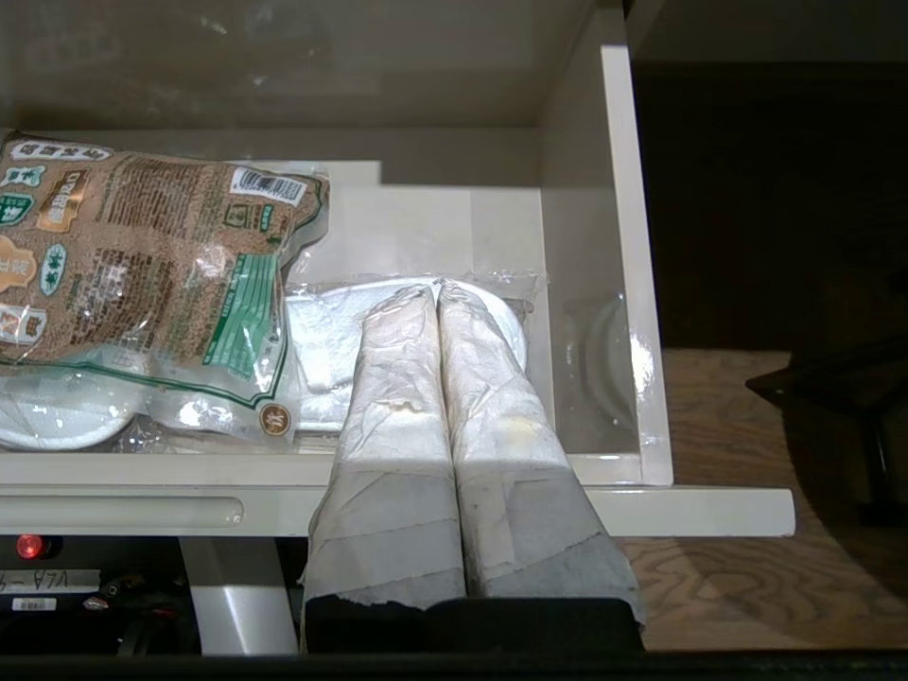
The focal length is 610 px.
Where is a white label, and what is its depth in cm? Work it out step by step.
Pixel: (285, 190)
Opposite edges: (231, 179), (303, 193)
Size in the image = √((303 - 231)² + (193 - 179)²) = 73 px
Real size ≈ 5.3 cm
Depth = focal length × real size / size in the image = 610 × 5.3 / 73 = 44.3 cm
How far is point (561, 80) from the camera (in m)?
0.42
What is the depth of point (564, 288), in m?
0.42
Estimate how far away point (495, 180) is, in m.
0.49
